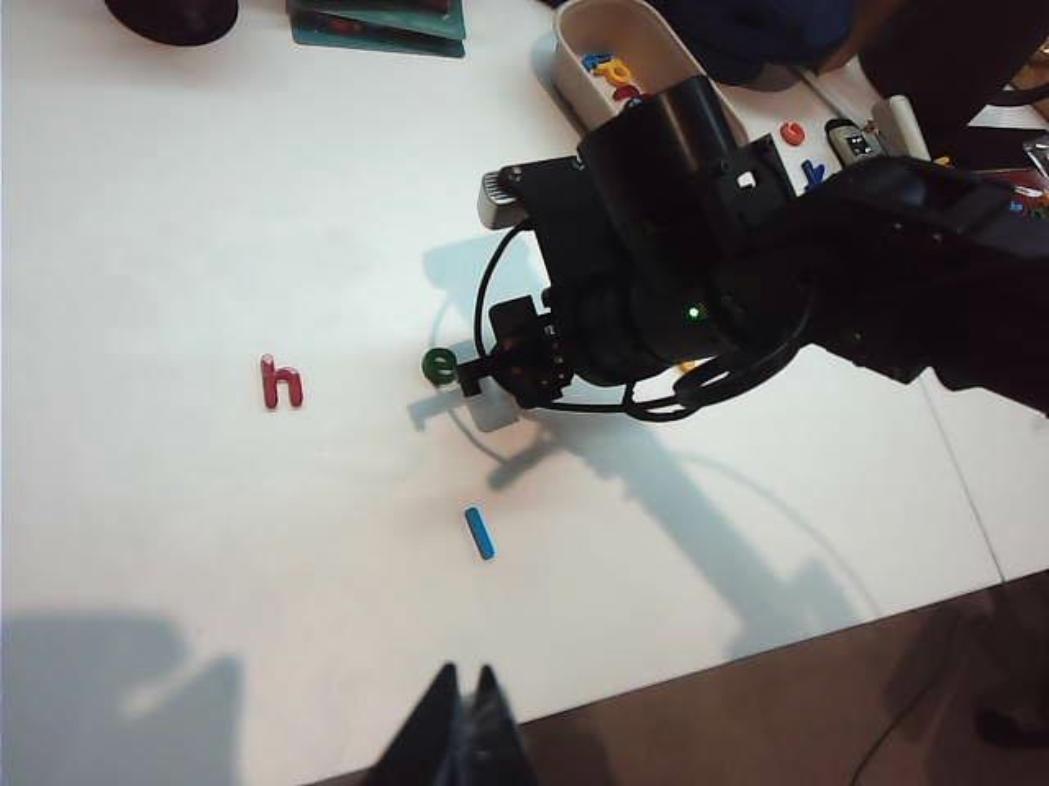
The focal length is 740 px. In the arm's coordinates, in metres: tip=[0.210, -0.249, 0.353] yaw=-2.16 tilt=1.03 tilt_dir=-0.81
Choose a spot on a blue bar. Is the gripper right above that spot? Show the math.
Blue bar: at (476, 523)
Spot straight below the gripper: (289, 757)
Gap right in the picture ≈ 0.084 m
Gap up in the picture ≈ 0.127 m
Picture right, in the arm's axes = (cos(yaw), sin(yaw)) = (cos(-2.16), sin(-2.16)) = (-0.556, -0.831)
Picture up, in the arm's axes = (-sin(yaw), cos(yaw)) = (0.831, -0.556)
Move = gap right · picture right + gap up · picture up = 0.084 · (-0.556, -0.831) + 0.127 · (0.831, -0.556) = (0.059, -0.140) m
Goal = tip + move = (0.210, -0.249) + (0.059, -0.140) = (0.269, -0.389) m
Distance to move = √(0.059² + (-0.140)²) = 0.152 m
Lined up (within 0.02 m)? 0.152 ≥ 0.02, so no
